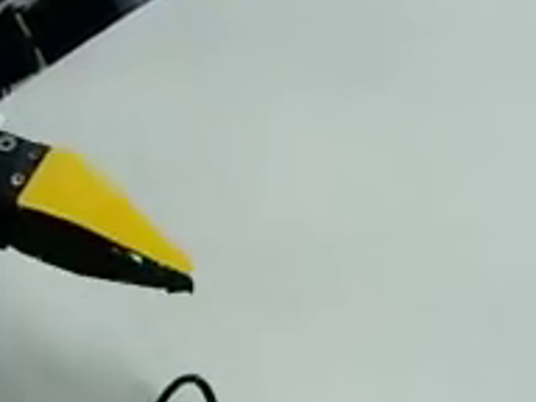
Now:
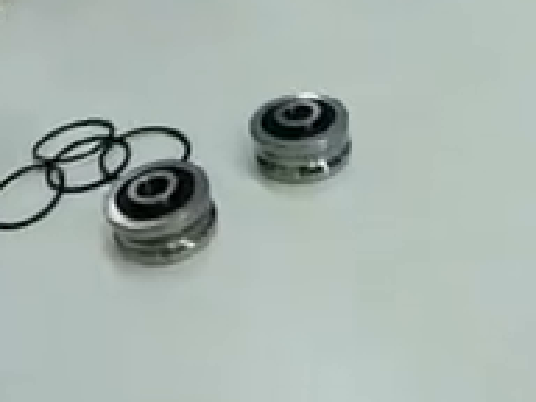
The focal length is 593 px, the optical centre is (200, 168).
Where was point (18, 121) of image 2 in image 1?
out of view
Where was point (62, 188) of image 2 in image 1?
out of view
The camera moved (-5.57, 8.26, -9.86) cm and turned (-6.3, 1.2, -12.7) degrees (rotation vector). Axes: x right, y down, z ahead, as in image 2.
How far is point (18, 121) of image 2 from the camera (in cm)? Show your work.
In image 1: out of view, so can't triangulate
Depth: about 33.9 cm
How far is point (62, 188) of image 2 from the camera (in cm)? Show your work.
In image 1: out of view, so can't triangulate
Depth: about 26.8 cm
